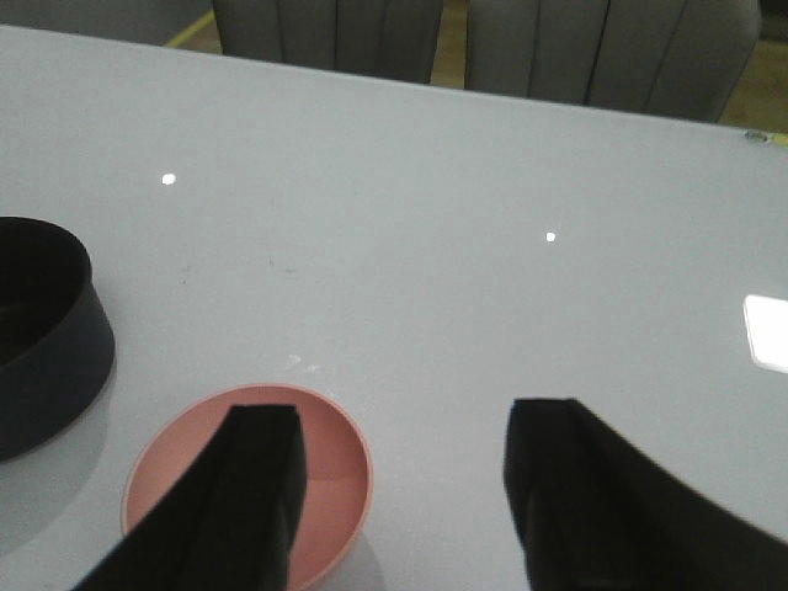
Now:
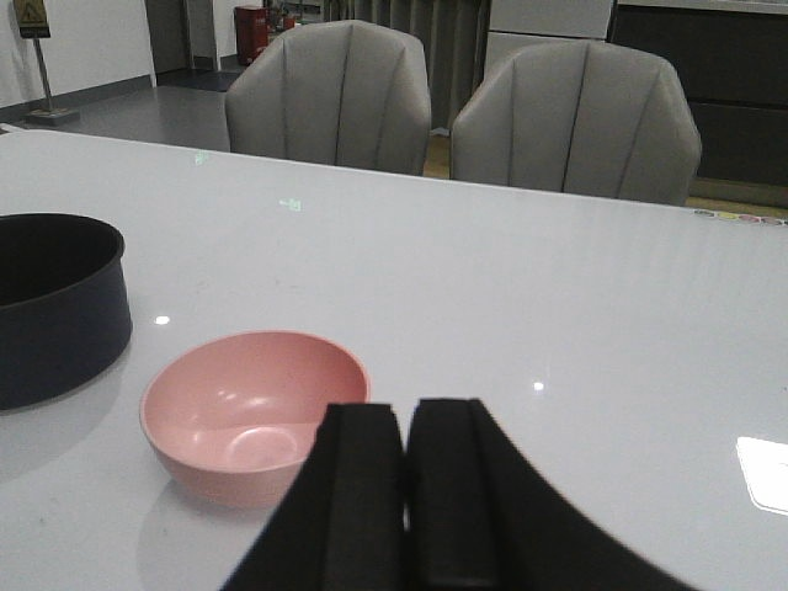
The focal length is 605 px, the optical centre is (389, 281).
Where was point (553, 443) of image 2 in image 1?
hidden
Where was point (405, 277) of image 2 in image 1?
[414, 249]
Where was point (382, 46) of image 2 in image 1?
out of view
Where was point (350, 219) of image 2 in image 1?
[352, 160]
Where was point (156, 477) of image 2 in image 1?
hidden
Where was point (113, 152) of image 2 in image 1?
[83, 62]
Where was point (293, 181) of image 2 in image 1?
[287, 102]
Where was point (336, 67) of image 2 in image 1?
out of view
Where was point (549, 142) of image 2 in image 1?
[582, 16]
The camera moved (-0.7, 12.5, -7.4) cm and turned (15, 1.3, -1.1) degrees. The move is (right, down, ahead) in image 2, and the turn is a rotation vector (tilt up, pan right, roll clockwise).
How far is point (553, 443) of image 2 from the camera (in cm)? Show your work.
Same point in image 1: hidden, so can't triangulate
Depth: about 42.6 cm
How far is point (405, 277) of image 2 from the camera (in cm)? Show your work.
Same point in image 1: (414, 249)
Lens distortion: small
Without the rotation = (414, 249) rotated by (-15, -1.3, 1.1) degrees = (400, 410)
Parallax in y = 410 - 277 = 133 px
Pixels from centre = 410 - 281 = 129 px
Depth = (focal length * move down - pixels from centre * move ahead) / parallax = (605 * 12.5 - 129 * (-7.4)) / 133 = (7562.5 - (-954.6)) / 133 = 8517.1 / 133 = 64.0 cm
